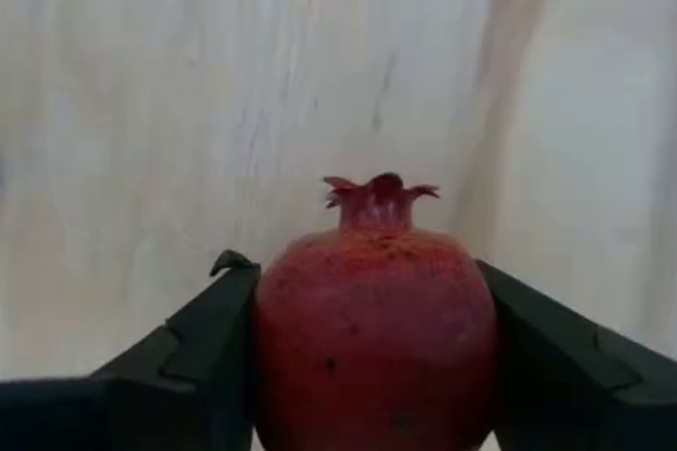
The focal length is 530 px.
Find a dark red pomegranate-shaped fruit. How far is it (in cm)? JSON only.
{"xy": [374, 312], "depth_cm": 7.5}
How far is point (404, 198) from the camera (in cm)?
9.3
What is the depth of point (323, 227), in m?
0.134
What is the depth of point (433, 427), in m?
0.074
